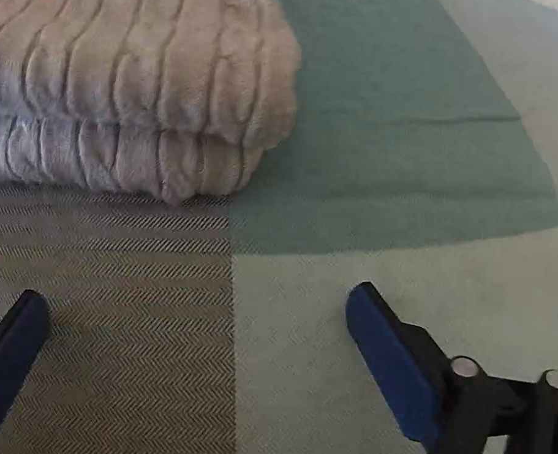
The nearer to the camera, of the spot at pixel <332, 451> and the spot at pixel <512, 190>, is the spot at pixel <332, 451>.
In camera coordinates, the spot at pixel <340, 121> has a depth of 6.6 inches.
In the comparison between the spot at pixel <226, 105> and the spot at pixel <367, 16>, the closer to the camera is the spot at pixel <226, 105>.
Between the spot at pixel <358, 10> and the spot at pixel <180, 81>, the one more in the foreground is the spot at pixel <180, 81>.
